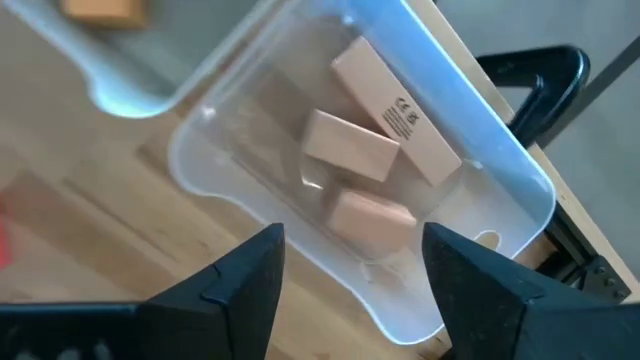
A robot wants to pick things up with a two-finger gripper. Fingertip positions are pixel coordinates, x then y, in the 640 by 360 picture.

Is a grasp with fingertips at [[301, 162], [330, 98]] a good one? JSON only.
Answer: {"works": true}

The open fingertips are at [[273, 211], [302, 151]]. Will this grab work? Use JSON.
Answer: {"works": false, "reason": "finger_hits_object"}

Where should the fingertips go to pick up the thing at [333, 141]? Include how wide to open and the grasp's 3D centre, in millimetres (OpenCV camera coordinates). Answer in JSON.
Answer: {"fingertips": [[328, 173], [355, 108]], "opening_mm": 52, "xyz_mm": [12, -30, 244]}

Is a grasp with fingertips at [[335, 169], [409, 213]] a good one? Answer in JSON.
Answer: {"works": false, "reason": "blocked"}

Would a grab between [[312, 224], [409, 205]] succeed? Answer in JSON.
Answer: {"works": true}

